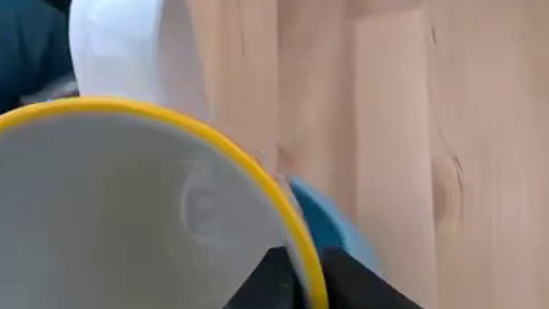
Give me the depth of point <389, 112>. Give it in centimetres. 28.4 cm
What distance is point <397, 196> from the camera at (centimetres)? 27.2 cm
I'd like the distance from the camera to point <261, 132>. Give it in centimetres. 31.3 cm
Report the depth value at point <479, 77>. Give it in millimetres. 268 mm
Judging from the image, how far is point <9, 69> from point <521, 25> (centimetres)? 67.4 cm
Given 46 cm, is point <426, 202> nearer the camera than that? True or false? true
